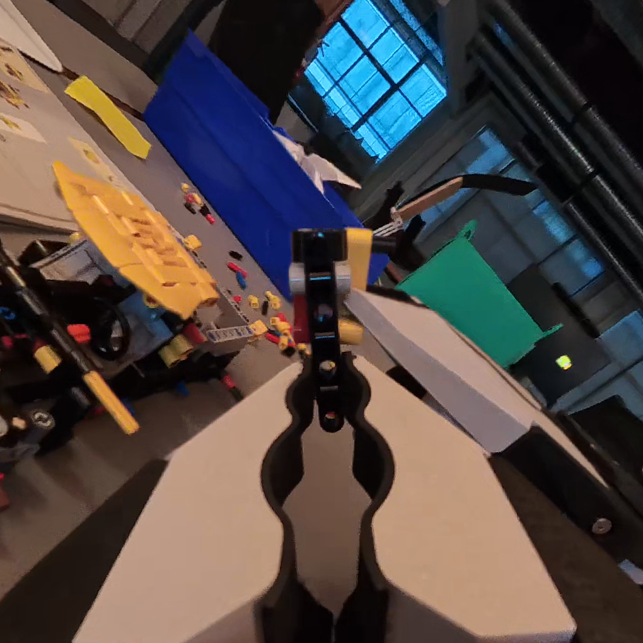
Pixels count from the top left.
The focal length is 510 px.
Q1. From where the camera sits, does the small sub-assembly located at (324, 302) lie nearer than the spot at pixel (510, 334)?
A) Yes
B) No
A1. A

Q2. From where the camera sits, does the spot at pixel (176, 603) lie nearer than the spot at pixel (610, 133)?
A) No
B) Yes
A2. B

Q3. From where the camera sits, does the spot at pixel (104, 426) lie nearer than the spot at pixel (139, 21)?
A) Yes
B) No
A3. A

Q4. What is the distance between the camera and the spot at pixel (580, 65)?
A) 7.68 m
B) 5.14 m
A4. B

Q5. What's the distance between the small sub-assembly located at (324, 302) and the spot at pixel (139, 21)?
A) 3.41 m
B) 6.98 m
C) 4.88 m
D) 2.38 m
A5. C

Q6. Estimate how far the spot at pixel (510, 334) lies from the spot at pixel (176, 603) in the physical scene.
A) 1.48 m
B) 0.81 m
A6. A

